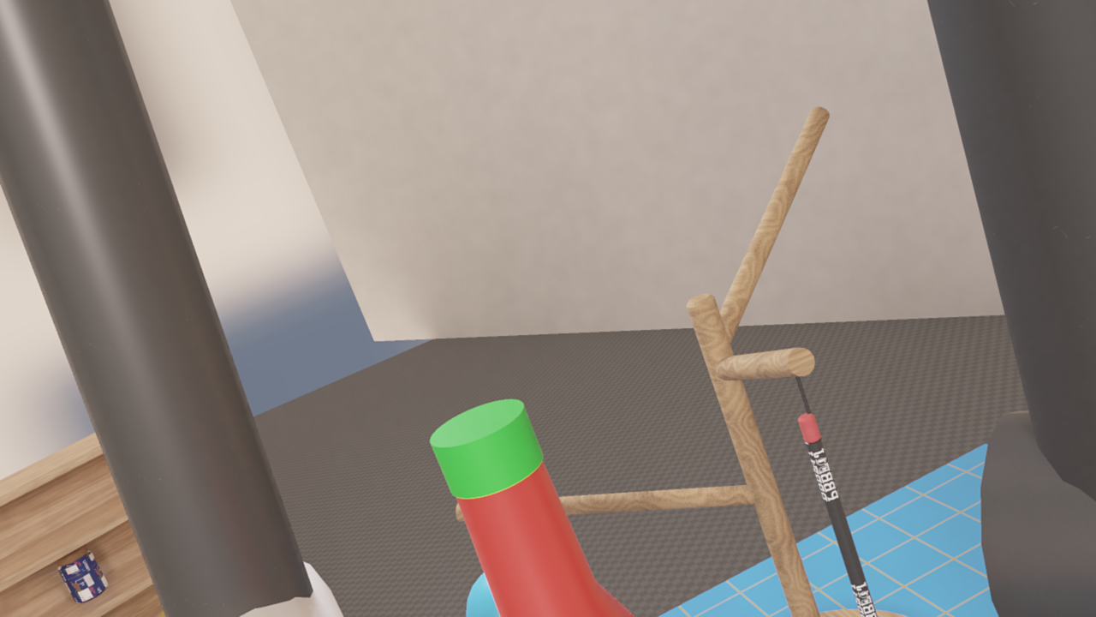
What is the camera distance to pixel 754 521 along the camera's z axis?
7.084 ft

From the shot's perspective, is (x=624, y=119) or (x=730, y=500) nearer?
(x=730, y=500)

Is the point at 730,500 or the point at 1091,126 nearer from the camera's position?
the point at 1091,126

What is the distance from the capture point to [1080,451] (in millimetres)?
305

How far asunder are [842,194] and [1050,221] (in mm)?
2790

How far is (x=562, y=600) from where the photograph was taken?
0.950 feet

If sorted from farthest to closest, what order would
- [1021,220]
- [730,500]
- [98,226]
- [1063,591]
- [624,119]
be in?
[624,119]
[730,500]
[98,226]
[1063,591]
[1021,220]

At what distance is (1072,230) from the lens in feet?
0.918

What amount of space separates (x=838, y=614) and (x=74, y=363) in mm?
468

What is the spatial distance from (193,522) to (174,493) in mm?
14

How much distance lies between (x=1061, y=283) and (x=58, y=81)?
0.346m

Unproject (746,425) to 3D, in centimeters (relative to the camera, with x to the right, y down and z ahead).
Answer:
(10.3, 6.1, 50.7)

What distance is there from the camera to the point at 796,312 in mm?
3264

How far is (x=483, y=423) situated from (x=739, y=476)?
2186 millimetres

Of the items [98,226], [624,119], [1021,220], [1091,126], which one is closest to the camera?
[1091,126]

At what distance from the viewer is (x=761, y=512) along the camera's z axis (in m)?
0.521

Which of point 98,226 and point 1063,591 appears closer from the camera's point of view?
point 1063,591

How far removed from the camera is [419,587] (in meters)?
2.435

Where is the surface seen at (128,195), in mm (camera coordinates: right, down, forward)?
(-160, -43, 370)

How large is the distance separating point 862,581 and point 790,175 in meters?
0.232

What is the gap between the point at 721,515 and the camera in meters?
2.237

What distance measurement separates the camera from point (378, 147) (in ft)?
15.265

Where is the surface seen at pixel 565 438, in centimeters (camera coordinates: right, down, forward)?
(5.5, 40.6, 304.3)
